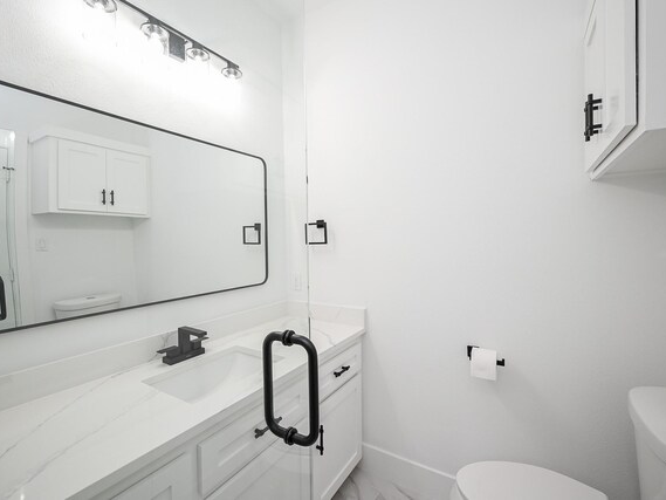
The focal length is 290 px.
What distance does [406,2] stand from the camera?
1.54 metres

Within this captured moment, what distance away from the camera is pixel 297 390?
40.2 inches

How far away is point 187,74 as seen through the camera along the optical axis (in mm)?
1152

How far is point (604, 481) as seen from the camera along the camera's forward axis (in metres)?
1.17

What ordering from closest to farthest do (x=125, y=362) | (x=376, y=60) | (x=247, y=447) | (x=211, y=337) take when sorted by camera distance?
(x=247, y=447), (x=125, y=362), (x=211, y=337), (x=376, y=60)

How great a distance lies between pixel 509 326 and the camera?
1340 mm

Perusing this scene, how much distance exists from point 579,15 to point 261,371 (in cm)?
189

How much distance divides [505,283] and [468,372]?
1.59 feet

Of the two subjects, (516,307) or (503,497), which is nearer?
(503,497)

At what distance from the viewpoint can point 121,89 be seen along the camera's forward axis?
114 centimetres

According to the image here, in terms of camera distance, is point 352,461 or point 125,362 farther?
point 352,461

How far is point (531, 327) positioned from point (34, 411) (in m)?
1.85

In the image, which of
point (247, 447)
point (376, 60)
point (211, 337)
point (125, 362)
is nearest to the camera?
point (247, 447)

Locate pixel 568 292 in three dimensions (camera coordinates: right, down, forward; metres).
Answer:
(1.03, 0.18, 1.22)

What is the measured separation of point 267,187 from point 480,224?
102cm

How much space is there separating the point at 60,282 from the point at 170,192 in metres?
0.45

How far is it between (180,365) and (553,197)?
171 cm

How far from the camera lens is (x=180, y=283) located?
1242 millimetres

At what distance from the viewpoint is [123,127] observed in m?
1.13

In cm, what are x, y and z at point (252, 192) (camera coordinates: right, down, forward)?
(-31, -22, 113)

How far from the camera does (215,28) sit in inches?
42.5

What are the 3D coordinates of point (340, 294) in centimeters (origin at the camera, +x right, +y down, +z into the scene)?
(5, 28, 180)

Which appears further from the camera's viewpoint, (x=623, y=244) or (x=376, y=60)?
(x=376, y=60)
